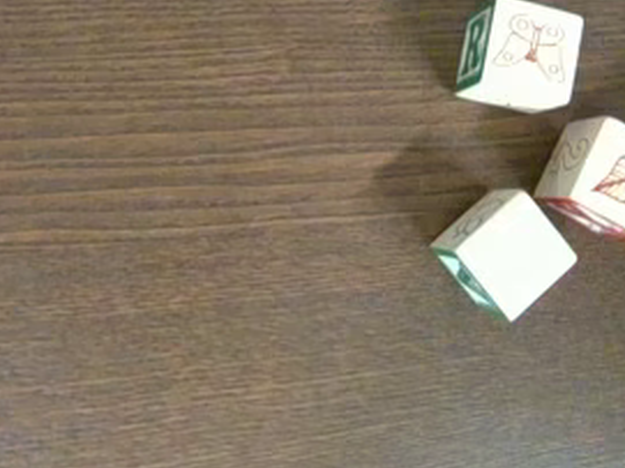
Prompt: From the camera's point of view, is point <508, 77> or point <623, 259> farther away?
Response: Point <623, 259>.

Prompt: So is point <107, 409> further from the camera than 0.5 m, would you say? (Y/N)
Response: N.

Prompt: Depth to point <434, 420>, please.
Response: 0.266 m.

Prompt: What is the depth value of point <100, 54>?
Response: 0.249 m.

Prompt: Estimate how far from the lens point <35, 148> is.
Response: 0.247 m.

